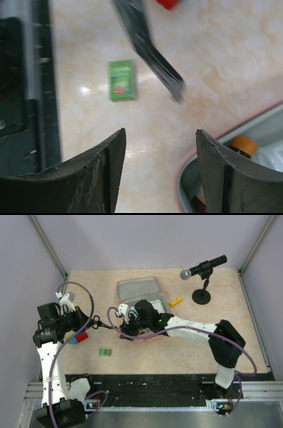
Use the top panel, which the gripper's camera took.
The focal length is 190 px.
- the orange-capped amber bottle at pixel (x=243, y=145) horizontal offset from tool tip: 0.094m to the right
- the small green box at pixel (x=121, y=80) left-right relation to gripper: left
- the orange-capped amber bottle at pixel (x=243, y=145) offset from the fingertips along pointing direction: 0.029m
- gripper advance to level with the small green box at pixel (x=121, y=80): 0.129m
